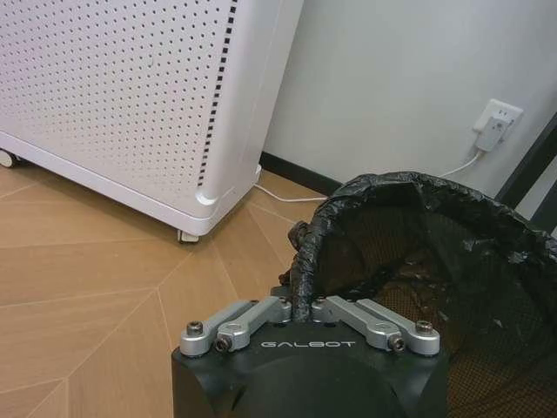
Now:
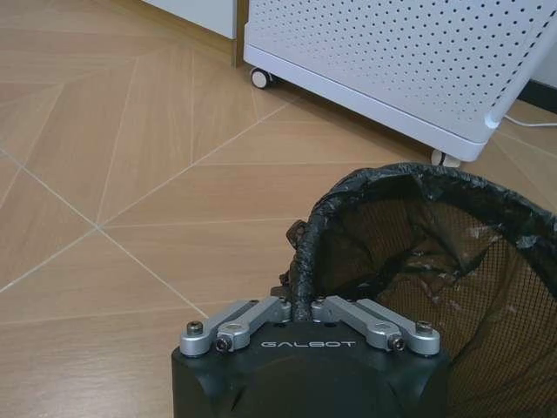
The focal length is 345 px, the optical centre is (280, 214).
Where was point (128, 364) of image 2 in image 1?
out of view
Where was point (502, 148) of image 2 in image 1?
[256, 221]
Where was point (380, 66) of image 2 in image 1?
[105, 149]
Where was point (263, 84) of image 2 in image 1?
[9, 164]
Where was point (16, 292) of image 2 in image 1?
out of view
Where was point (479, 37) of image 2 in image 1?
[169, 127]
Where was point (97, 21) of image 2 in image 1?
out of view
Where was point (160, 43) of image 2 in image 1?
out of view
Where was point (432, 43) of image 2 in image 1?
[138, 130]
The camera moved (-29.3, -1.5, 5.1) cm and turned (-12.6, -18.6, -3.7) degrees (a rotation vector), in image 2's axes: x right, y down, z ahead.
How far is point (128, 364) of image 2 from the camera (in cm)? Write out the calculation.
Match in image 1: out of view, so can't triangulate
Depth ≈ 40.0 cm
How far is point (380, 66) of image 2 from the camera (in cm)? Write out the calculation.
Match in image 1: (105, 149)
Lens distortion: small
With the camera's turn undone = (105, 149) rotated by (12.6, 18.6, 3.7) degrees = (230, 69)
Shift in x = 230 - 380 = -150 px
Pixels from centre = 230 - 280 = -50 px
Depth = (focal length · move right - pixels from centre · move ahead) / shift = (345 · (-29.3) - (-50) · 5.1) / (-150) = (-10108.5 - (-255)) / (-150) = -9853.5 / (-150) = 65.7 cm
